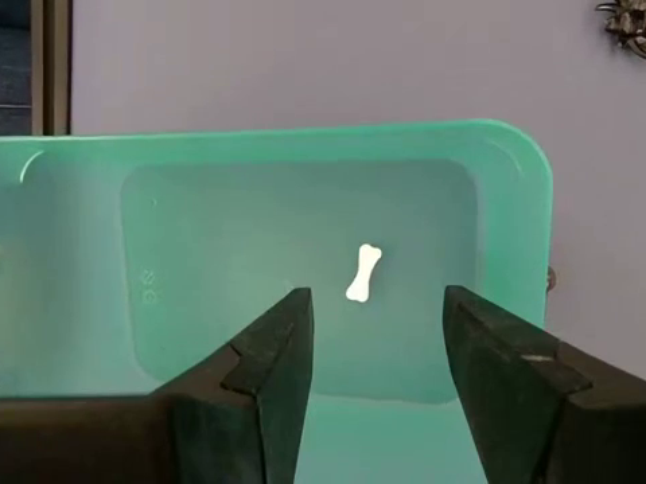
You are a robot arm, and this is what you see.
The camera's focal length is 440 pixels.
Output the position of the dark spider minus the position of the fingertips, along camera axes x right, y down, z forward, in m.
=> [0.097, -0.097, 0.047]
Measured from the gripper fingertips, where does the small white bone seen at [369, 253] sit? Use m and the camera axes x right, y down, z forward, and give x, y, z.
=> [0.005, -0.014, 0.082]
